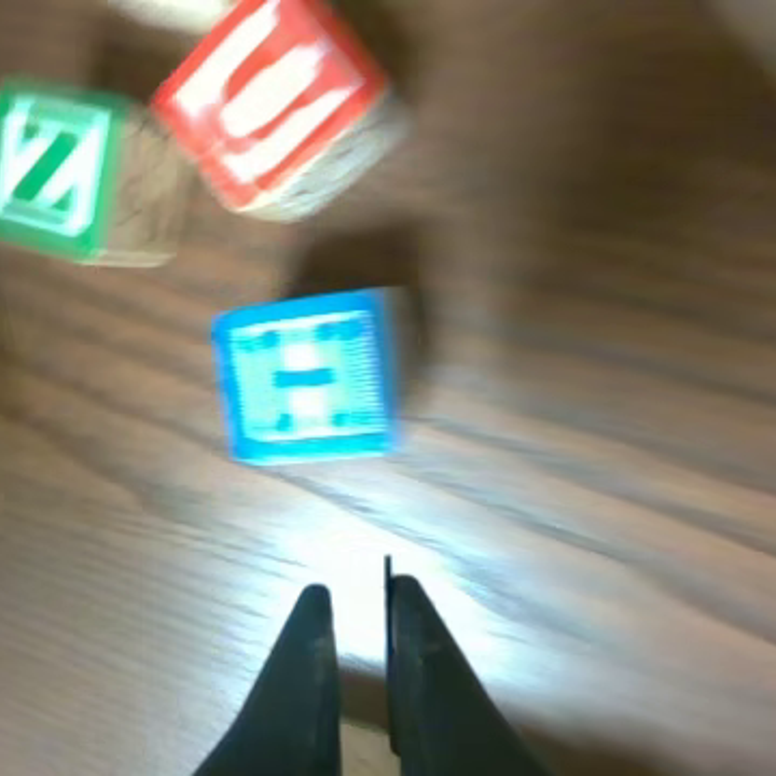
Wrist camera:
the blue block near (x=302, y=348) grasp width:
3 centimetres
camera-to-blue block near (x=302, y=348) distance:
13 centimetres
